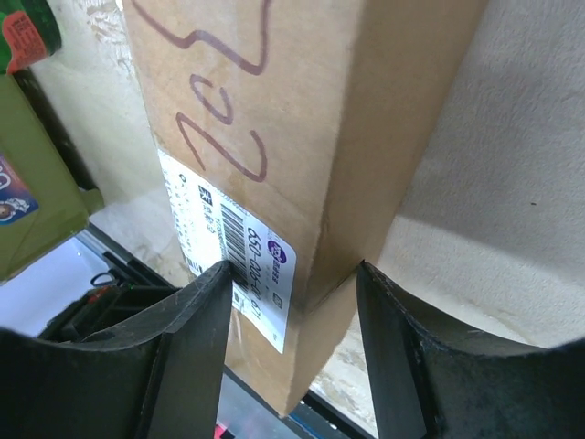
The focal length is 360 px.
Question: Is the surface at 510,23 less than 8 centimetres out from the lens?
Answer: No.

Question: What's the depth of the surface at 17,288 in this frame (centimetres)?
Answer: 69.7 centimetres.

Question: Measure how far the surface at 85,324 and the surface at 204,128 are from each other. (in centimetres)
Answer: 18.3 centimetres.

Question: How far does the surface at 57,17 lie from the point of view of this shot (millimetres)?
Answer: 253 millimetres.

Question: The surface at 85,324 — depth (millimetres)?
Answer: 223 millimetres.

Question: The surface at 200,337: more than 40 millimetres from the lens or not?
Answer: Yes.

